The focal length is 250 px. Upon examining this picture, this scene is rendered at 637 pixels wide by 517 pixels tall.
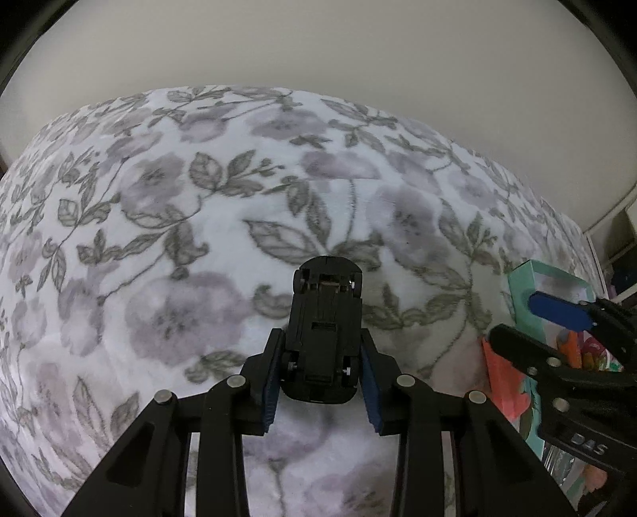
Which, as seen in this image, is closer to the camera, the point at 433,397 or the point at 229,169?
the point at 433,397

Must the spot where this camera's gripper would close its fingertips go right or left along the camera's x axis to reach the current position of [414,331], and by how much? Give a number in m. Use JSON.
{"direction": "right", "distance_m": 0.060}

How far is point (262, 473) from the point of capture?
93 millimetres

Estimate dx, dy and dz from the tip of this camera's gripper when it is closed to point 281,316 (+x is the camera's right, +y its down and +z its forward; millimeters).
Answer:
(-19, -11, 0)

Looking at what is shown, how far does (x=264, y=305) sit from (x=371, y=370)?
0.229ft

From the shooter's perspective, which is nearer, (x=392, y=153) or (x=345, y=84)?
(x=392, y=153)

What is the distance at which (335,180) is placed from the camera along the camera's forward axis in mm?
170

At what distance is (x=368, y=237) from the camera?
163mm

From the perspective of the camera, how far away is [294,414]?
11.0 centimetres

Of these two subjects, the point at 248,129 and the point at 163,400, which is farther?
the point at 248,129

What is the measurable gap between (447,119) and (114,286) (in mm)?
400

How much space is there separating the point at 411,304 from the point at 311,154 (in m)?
0.143

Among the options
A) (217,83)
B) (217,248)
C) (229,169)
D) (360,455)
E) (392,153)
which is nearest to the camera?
(360,455)

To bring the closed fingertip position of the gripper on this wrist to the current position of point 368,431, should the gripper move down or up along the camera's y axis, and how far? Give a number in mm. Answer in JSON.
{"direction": "down", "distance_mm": 52}

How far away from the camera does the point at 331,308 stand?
0.113m

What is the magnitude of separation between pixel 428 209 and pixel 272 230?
125 millimetres

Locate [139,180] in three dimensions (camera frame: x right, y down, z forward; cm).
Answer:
(-14.6, -7.6, 15.1)

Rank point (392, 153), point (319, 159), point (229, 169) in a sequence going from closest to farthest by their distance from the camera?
point (229, 169)
point (319, 159)
point (392, 153)

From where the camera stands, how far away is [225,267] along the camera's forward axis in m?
0.137

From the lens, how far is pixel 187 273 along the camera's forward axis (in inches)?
5.14

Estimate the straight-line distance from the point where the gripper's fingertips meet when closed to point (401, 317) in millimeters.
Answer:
54

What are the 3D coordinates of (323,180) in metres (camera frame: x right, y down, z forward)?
(0.005, -0.067, 0.169)

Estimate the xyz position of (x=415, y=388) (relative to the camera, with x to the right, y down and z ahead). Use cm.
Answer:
(3.4, 3.9, 7.2)

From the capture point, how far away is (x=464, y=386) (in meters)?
0.131

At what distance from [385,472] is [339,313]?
0.099 m

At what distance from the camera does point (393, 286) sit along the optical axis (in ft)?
0.497

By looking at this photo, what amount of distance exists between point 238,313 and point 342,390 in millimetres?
68
